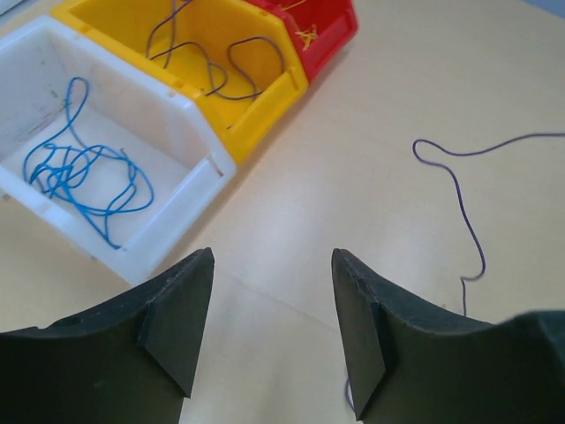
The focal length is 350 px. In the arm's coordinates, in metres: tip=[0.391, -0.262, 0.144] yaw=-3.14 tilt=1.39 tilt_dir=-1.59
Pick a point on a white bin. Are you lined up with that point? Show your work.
White bin: pixel (132, 114)
Where the gripper would land, going straight down: (255, 318)
Offset right in the picture ~ -0.110 m
Offset up in the picture ~ 0.154 m
Picture right, in the arm's axes = (cos(yaw), sin(yaw)) = (cos(-3.14), sin(-3.14)) = (-1.000, -0.002)
Picture up, in the arm's axes = (-sin(yaw), cos(yaw)) = (0.002, -1.000)
Move = offset right * picture right + offset up * picture up = -0.110 * (-1.000, -0.002) + 0.154 * (0.002, -1.000) = (0.110, -0.154) m
Target = tip + move = (0.391, -0.262) + (0.110, -0.154) = (0.501, -0.416) m
Distance to move = sqrt(0.110**2 + (-0.154)**2) = 0.189 m
Lined up (within 0.02 m)? 0.189 >= 0.02, so no
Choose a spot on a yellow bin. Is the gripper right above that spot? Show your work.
Yellow bin: pixel (120, 26)
Where the gripper would land, going straight down: (255, 318)
Offset right in the picture ~ -0.133 m
Offset up in the picture ~ 0.239 m
Picture right, in the arm's axes = (cos(yaw), sin(yaw)) = (cos(-3.14), sin(-3.14)) = (-1.000, -0.002)
Picture up, in the arm's axes = (-sin(yaw), cos(yaw)) = (0.002, -1.000)
Move = offset right * picture right + offset up * picture up = -0.133 * (-1.000, -0.002) + 0.239 * (0.002, -1.000) = (0.133, -0.239) m
Target = tip + move = (0.391, -0.262) + (0.133, -0.239) = (0.524, -0.501) m
Distance to move = sqrt(0.133**2 + (-0.239)**2) = 0.274 m
Lined up (within 0.02 m)? 0.274 >= 0.02, so no
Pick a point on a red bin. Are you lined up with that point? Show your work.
Red bin: pixel (322, 22)
Where the gripper would land, going straight down: (255, 318)
Offset right in the picture ~ 0.064 m
Offset up in the picture ~ 0.328 m
Picture right, in the arm's axes = (cos(yaw), sin(yaw)) = (cos(-3.14), sin(-3.14)) = (-1.000, -0.002)
Picture up, in the arm's axes = (-sin(yaw), cos(yaw)) = (0.002, -1.000)
Move = offset right * picture right + offset up * picture up = 0.064 * (-1.000, -0.002) + 0.328 * (0.002, -1.000) = (-0.063, -0.328) m
Target = tip + move = (0.391, -0.262) + (-0.063, -0.328) = (0.328, -0.590) m
Distance to move = sqrt((-0.063)**2 + (-0.328)**2) = 0.334 m
Lined up (within 0.02 m)? 0.334 >= 0.02, so no
